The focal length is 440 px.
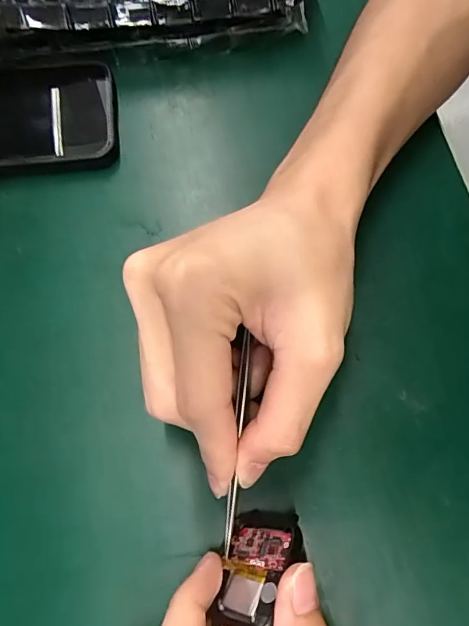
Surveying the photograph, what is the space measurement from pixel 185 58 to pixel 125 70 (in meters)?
0.04

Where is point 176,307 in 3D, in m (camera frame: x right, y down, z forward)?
(-0.019, 0.000, 0.153)

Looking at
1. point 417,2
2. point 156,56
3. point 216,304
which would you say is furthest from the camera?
point 156,56

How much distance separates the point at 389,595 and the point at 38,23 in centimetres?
36.2

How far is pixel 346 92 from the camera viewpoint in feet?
0.76

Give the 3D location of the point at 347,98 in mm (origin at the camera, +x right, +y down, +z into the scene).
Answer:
(58, -104, 227)

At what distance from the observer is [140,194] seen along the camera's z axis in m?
0.28

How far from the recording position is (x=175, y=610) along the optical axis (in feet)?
0.49

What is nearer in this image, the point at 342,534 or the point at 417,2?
the point at 342,534

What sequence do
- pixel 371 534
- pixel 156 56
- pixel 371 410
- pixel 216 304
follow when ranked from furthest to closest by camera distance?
1. pixel 156 56
2. pixel 371 410
3. pixel 371 534
4. pixel 216 304

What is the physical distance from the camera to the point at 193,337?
0.508 feet

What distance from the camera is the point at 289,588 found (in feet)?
0.49

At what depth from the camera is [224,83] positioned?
0.32 meters

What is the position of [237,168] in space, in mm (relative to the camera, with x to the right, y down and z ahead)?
(4, -86, 283)

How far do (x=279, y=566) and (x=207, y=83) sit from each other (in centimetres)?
29.9

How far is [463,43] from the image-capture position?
0.26 metres

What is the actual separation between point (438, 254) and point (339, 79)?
0.350 feet

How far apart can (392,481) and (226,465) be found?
0.269 ft

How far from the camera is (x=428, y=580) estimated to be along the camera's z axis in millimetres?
177

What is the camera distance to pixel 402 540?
0.18m

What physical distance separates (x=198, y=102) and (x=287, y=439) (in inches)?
9.25

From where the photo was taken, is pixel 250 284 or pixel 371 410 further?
pixel 371 410

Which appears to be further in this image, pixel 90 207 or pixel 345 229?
pixel 90 207
